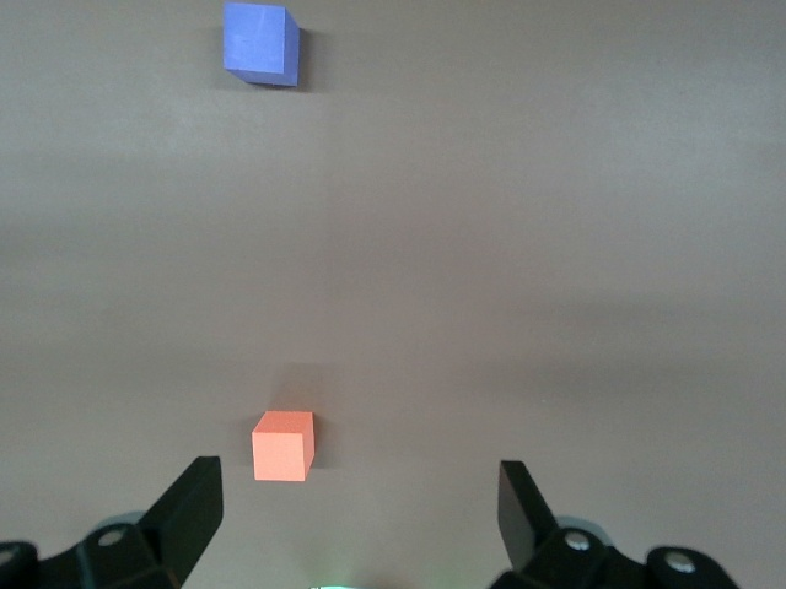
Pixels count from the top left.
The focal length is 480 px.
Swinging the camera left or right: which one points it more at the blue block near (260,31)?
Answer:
left
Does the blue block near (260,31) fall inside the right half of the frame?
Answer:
no
